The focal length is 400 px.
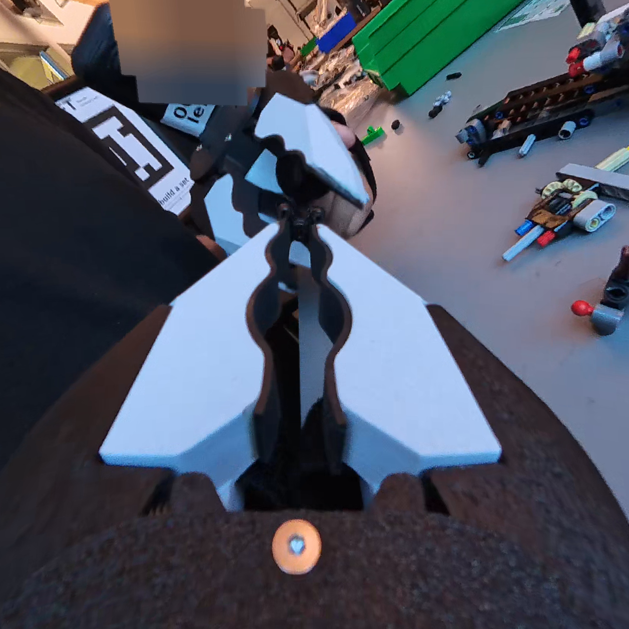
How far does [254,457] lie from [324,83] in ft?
5.509

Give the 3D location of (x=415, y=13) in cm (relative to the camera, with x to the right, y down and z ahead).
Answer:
(13.2, -39.3, 48.1)

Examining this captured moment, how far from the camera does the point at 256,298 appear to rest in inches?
3.83

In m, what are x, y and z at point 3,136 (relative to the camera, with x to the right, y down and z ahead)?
(-0.205, -0.119, 0.248)

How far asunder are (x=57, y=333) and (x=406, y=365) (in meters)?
0.208

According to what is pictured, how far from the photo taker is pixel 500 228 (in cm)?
23.6

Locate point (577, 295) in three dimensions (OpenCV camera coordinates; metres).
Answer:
(0.112, -0.010, 0.174)

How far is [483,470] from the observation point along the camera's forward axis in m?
0.066

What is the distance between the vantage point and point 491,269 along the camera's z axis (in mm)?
219

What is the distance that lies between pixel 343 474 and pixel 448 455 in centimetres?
13.6

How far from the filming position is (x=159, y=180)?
714mm

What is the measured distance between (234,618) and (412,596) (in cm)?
2.0

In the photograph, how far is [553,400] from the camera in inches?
6.11

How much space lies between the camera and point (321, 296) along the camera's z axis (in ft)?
0.351

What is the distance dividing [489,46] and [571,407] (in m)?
0.495

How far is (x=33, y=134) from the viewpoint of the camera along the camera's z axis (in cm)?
26.8

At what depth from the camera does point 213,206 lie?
0.212 m

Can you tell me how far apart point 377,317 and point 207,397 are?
1.59 inches
